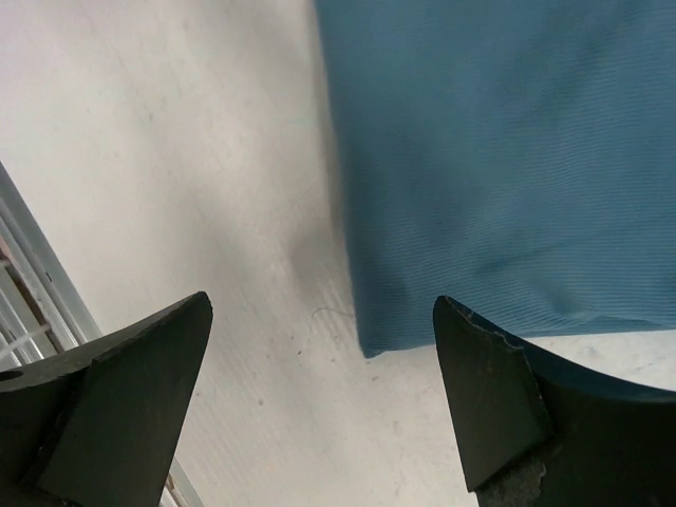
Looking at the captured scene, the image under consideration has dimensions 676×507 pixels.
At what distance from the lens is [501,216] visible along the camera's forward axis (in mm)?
188

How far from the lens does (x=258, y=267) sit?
0.21 m

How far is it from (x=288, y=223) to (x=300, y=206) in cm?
1.0

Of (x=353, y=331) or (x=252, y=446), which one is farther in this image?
(x=252, y=446)

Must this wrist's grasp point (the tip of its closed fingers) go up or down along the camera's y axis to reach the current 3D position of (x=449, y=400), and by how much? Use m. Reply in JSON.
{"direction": "down", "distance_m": 0.028}

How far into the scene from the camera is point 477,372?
0.10 m

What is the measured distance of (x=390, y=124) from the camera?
0.19 m

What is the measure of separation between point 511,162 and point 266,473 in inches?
8.34

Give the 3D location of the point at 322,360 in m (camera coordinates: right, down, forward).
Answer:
(-0.008, 0.053, 0.218)

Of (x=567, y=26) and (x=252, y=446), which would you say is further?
(x=252, y=446)

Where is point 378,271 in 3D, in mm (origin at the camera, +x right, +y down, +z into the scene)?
(19, 6, 200)

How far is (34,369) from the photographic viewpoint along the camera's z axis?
81 millimetres

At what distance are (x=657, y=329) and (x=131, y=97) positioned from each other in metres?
0.28

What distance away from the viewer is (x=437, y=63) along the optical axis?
181mm

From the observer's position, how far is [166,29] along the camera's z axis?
0.653 feet

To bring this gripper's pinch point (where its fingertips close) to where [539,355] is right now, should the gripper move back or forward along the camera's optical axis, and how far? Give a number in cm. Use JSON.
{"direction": "back", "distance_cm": 5.9}

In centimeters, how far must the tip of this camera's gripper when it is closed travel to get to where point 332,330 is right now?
6.7

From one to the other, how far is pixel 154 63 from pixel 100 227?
0.09 m

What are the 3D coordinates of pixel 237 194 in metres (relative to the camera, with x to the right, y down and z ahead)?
(-0.051, -0.033, 0.209)

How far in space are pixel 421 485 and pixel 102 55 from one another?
10.99 inches

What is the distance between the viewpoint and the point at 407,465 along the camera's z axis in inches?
8.69

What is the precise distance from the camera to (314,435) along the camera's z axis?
0.23m

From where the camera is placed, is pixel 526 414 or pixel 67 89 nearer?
pixel 526 414

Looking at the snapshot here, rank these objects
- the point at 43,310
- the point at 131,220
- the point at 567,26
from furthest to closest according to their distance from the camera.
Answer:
1. the point at 43,310
2. the point at 131,220
3. the point at 567,26

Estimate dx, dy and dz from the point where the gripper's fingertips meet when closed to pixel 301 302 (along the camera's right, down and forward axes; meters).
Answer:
(-0.013, 0.005, 0.064)

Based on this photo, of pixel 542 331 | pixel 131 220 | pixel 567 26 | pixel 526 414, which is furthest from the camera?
pixel 131 220
